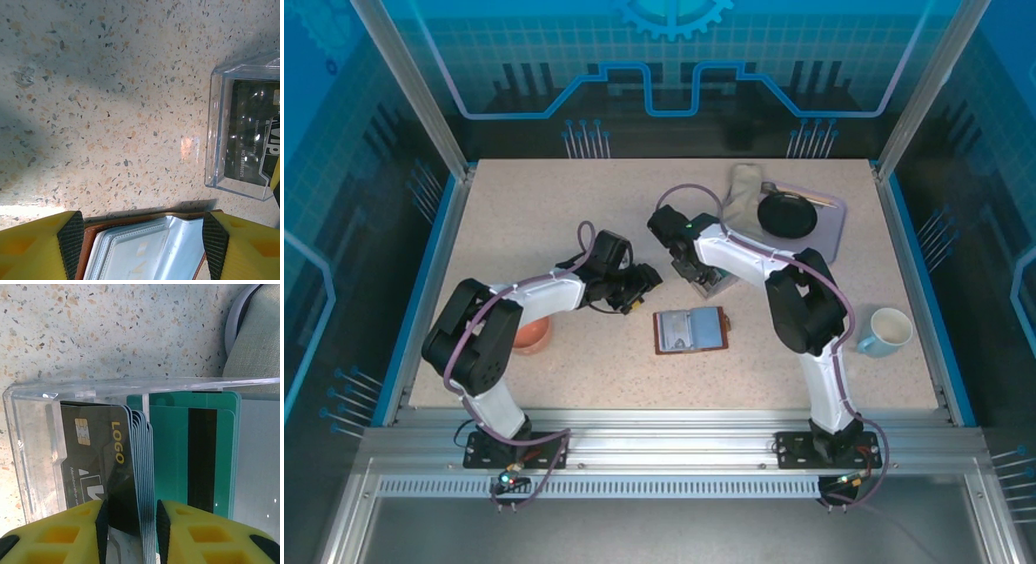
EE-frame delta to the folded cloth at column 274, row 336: right by 8.2 centimetres, then up by 6.1 centimetres, then forward by 7.2 centimetres
